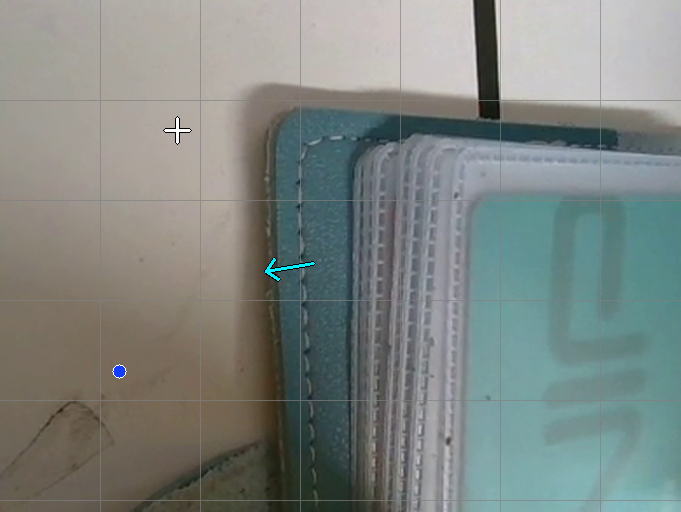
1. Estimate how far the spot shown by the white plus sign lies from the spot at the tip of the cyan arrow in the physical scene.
The distance is about 0.8in.
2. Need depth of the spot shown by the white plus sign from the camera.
I'd estimate 3.2in.
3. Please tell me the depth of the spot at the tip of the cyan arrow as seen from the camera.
Estimated at 3.4in.
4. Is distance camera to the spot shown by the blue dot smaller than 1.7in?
No.
